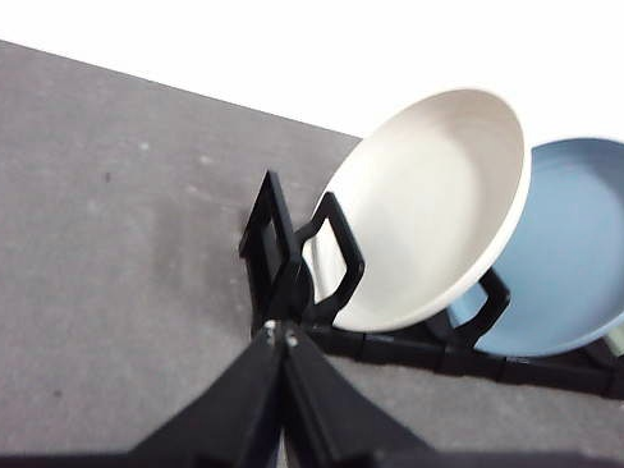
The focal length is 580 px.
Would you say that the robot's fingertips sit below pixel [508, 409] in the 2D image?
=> No
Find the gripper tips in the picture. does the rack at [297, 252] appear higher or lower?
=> Higher
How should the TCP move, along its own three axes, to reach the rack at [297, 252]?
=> Right by 1.1 centimetres / down by 7.5 centimetres / forward by 22.8 centimetres
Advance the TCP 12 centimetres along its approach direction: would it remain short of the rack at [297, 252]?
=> Yes
